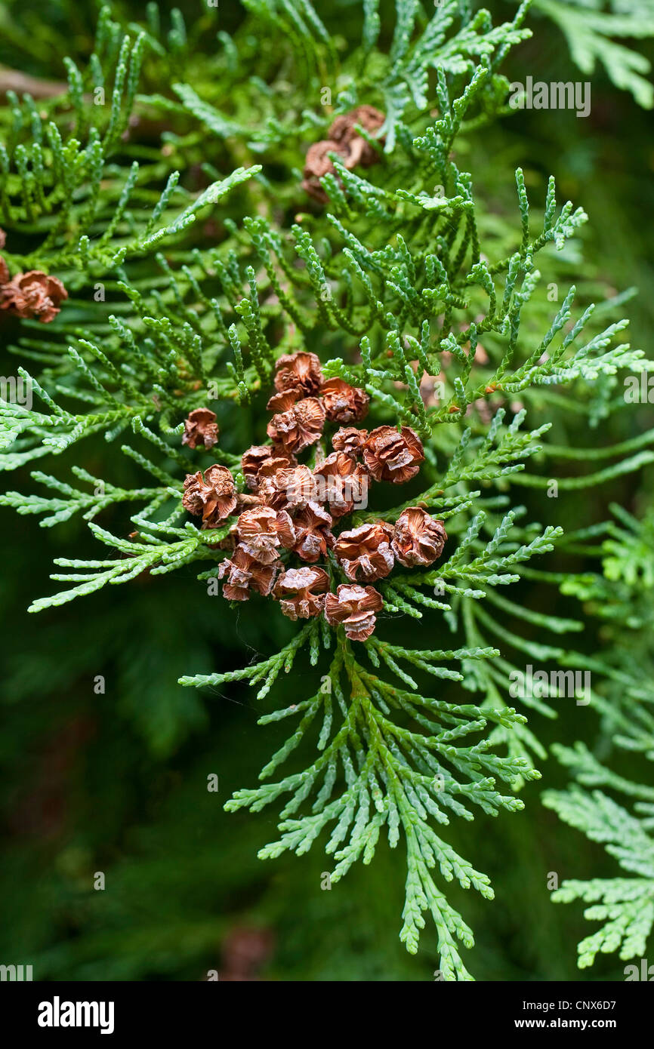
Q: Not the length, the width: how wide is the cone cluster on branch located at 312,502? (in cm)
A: about 4.4 centimeters
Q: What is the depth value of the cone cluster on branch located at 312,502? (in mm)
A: about 146 millimeters
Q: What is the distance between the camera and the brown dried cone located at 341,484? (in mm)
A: about 149 millimeters
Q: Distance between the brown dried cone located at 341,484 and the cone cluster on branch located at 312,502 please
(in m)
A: about 0.006 meters
